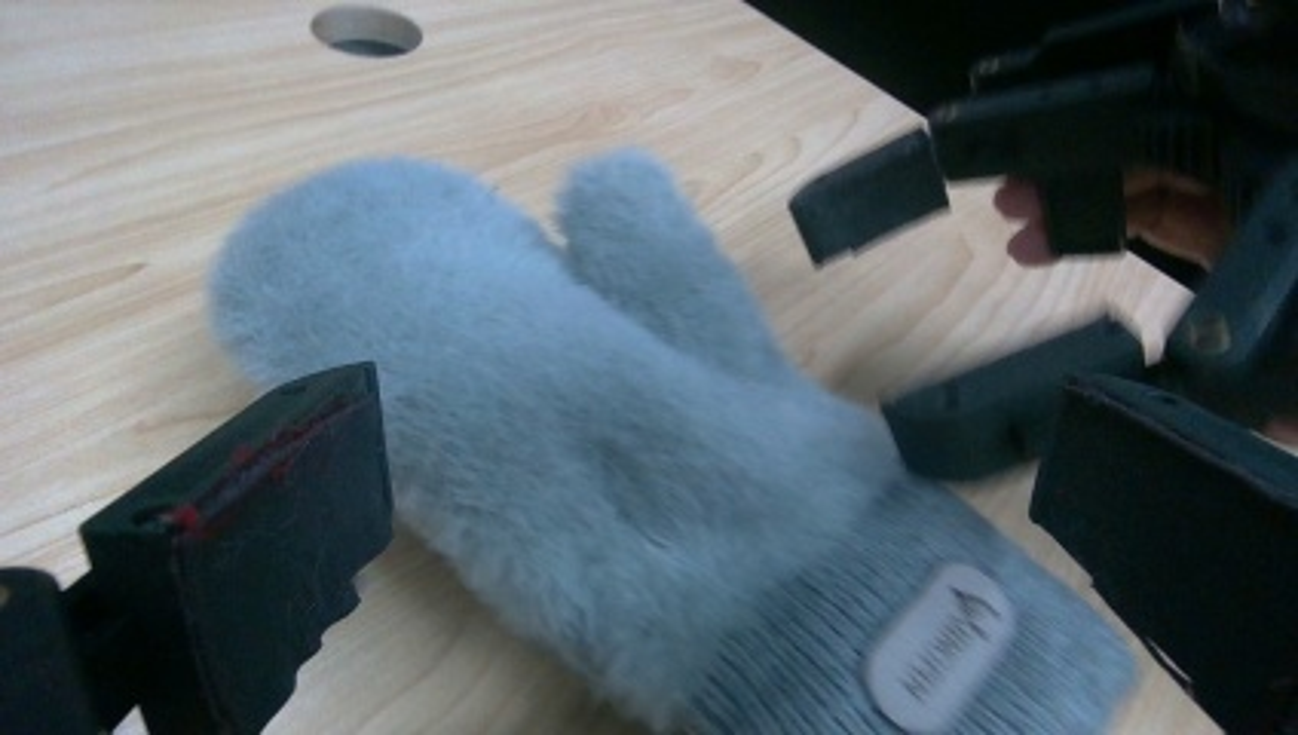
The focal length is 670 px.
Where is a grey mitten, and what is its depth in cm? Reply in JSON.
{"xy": [668, 503], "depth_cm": 13.6}
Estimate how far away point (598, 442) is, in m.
0.139
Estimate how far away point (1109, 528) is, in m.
0.077
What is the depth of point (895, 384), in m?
0.253
